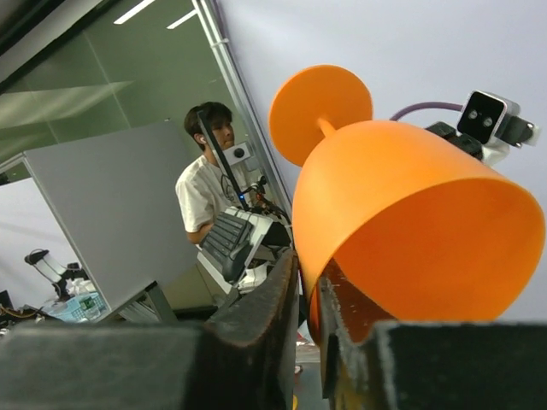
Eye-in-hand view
**Question:** depth of the point at column 128, row 79
Answer in centimeters.
**Answer:** 292

**Question:** depth of the point at column 126, row 28
Answer in centimeters.
**Answer:** 276

**Question:** depth of the point at column 310, row 178
Answer in centimeters.
**Answer:** 15

**Question:** depth of the point at column 200, row 219
Answer in centimeters.
**Answer:** 172

**Question:** depth of the point at column 55, row 117
Answer in centimeters.
**Answer:** 345

**Question:** depth of the point at column 367, row 114
Answer in centimeters.
**Answer:** 25

